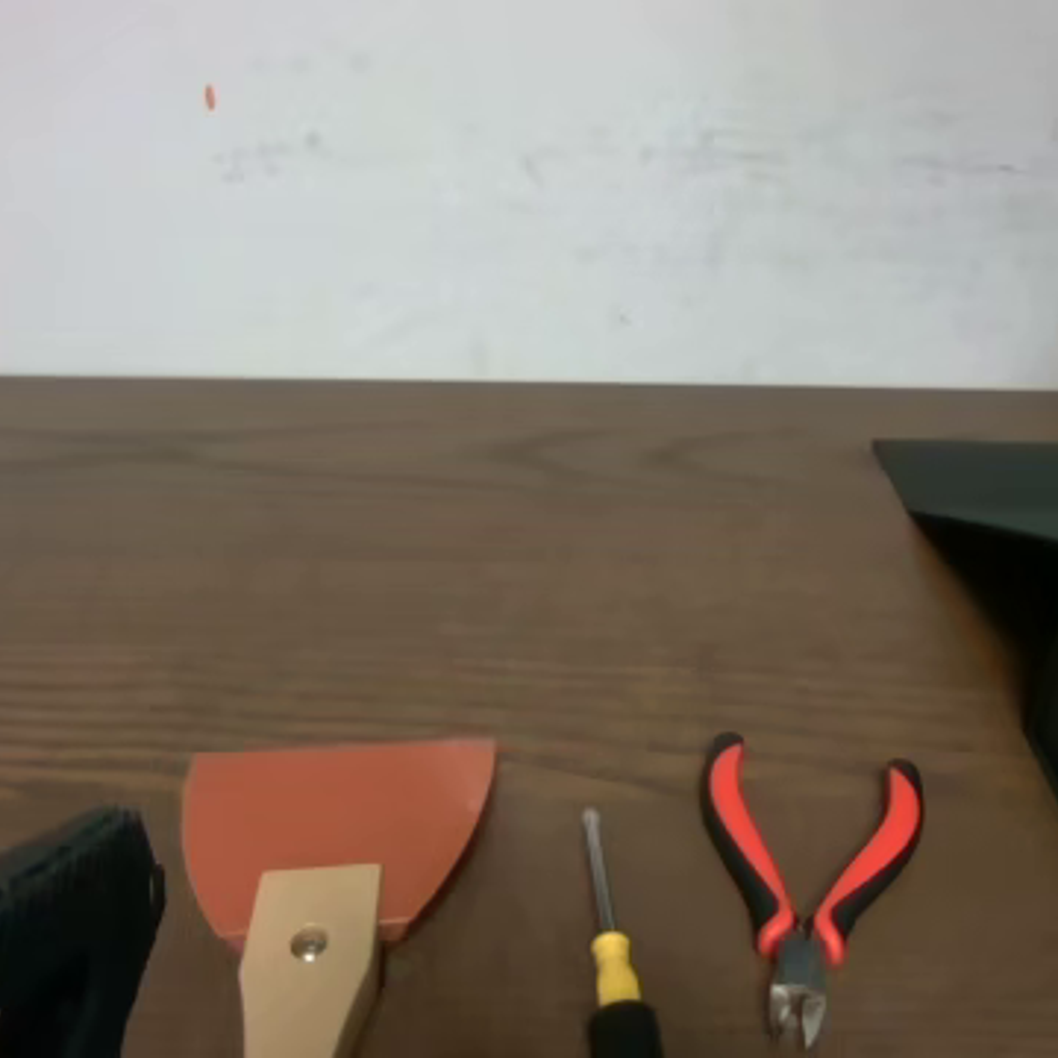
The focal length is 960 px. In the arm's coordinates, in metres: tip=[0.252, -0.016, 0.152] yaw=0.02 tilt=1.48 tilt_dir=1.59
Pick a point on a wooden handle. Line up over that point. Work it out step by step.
Wooden handle: at (310, 950)
Going straight down, the gripper lands: below the picture
Gap right in the picture ≈ -0.081 m
Gap up in the picture ≈ 0.097 m
Picture right, in the arm's axes = (cos(yaw), sin(yaw)) = (cos(0.02), sin(0.02)) = (1.000, 0.020)
Picture up, in the arm's axes = (-sin(yaw), cos(yaw)) = (-0.020, 1.000)
Move = gap right · picture right + gap up · picture up = -0.081 · (1.000, 0.020) + 0.097 · (-0.020, 1.000) = (-0.083, 0.095) m
Target = tip + move = (0.252, -0.016) + (-0.083, 0.095) = (0.169, 0.079) m
Length of the move = √((-0.083)² + 0.095²) = 0.126 m
Lined up already (within 0.02 m)? 0.126 ≥ 0.02, so no
